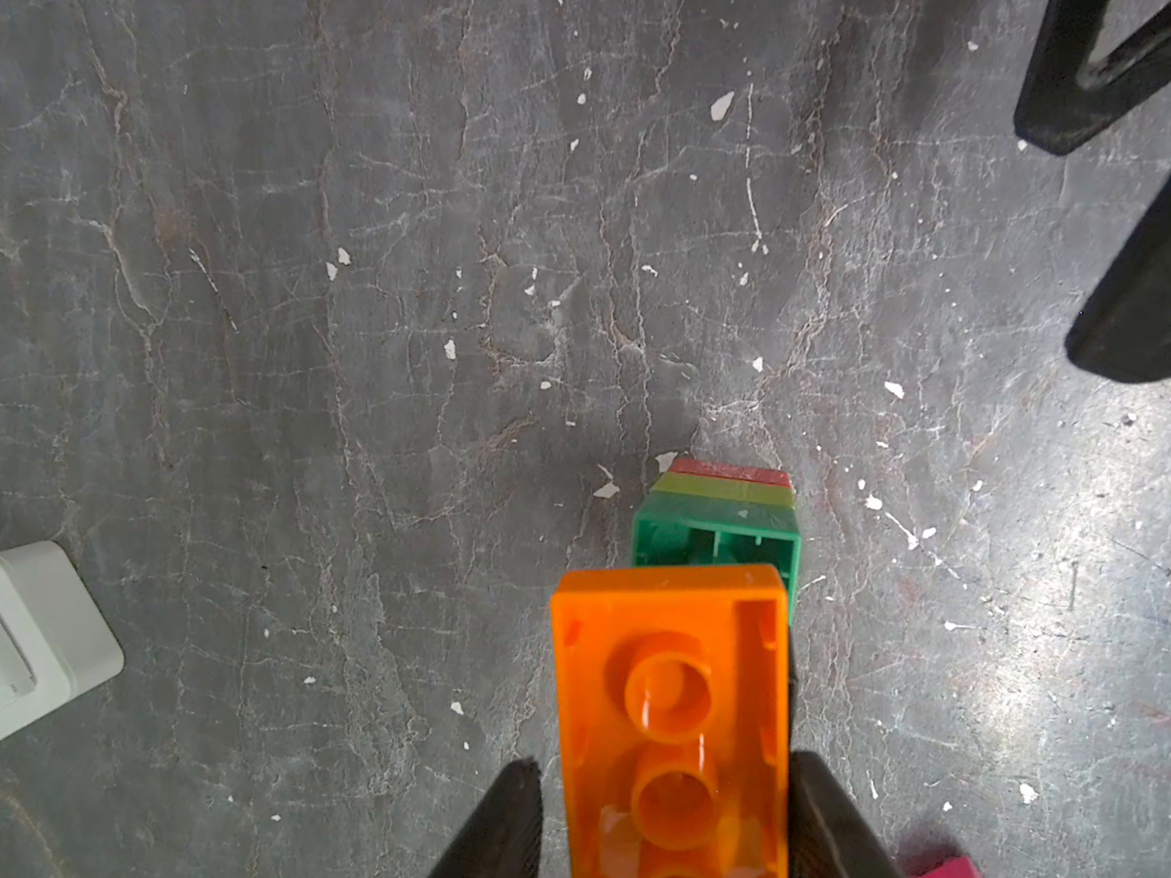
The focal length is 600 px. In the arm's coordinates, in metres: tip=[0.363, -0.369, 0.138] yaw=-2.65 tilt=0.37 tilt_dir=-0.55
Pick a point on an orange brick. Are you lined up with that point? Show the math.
Orange brick: at (676, 784)
Going straight down, the gripper lands at: (660, 799)
Offset right in the picture ≈ 0.004 m
Offset up in the picture ≈ 0.007 m
Picture right, in the arm's axes = (cos(yaw), sin(yaw)) = (cos(-2.65), sin(-2.65)) = (-0.882, -0.472)
Picture up, in the arm's axes = (-sin(yaw), cos(yaw)) = (0.472, -0.882)
Move = offset right × picture right + offset up × picture up = 0.004 × (-0.882, -0.472) + 0.007 × (0.472, -0.882) = (0.000, -0.008) m
New position = tip + move = (0.363, -0.369) + (0.000, -0.008) = (0.363, -0.377) m
Distance to move = √(0.000² + (-0.008)²) = 0.008 m
Lined up (within 0.02 m)? 0.008 < 0.02, so yes
